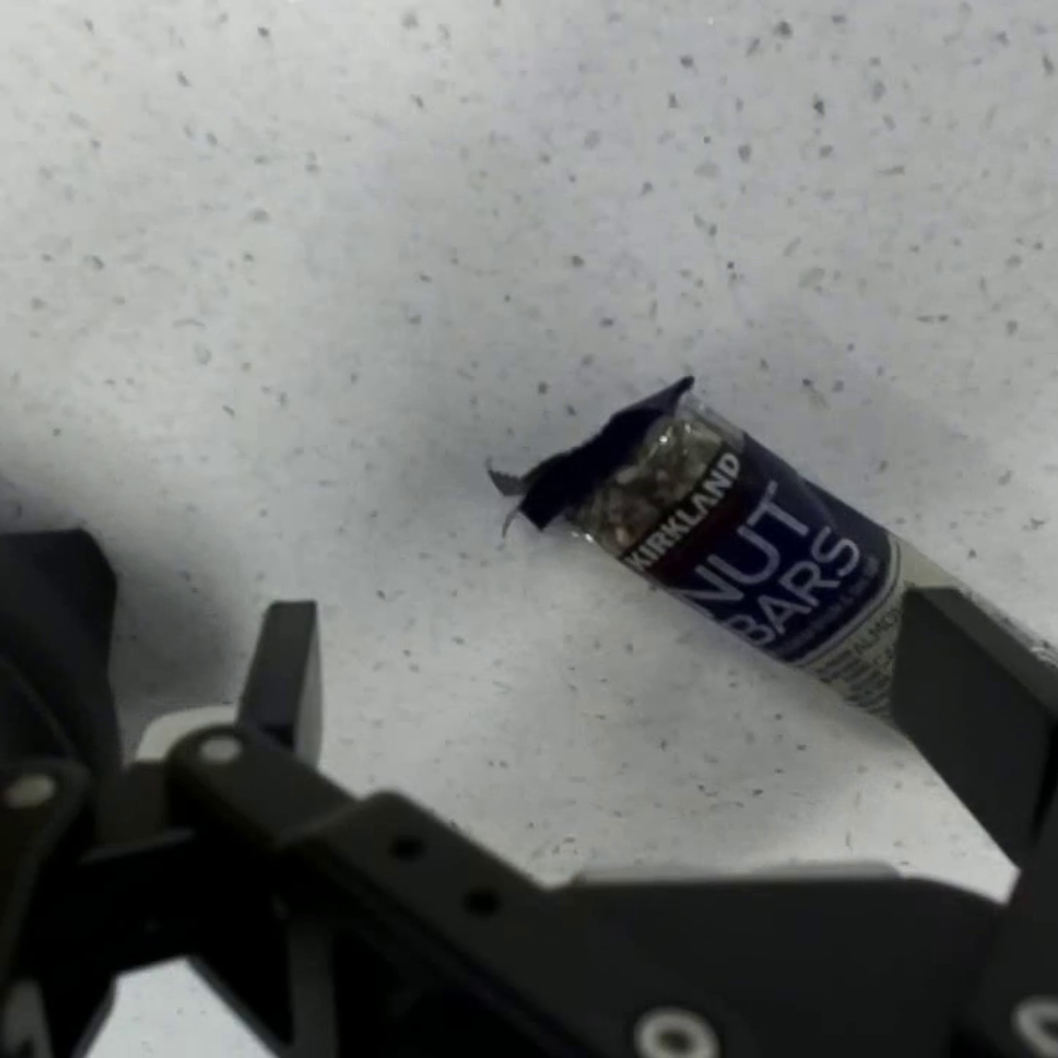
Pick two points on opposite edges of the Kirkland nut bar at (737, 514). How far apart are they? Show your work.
True span: about 3.3 cm
Edges: (684, 600), (774, 455)
Apparent span = sqrt((774 - 684)^2 + (600 - 455)^2) = 171 px
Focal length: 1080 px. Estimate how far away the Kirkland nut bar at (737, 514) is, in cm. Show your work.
Depth = focal length * true span / apparent span = 1080 * 3.3 / 171 = 20.8 cm
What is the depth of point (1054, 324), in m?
0.200
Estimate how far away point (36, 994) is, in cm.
8.6
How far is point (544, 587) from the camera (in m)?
0.238
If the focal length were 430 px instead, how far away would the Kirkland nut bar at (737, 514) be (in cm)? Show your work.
Depth = focal length * true span / apparent span = 430 * 3.3 / 171 = 8.3 cm
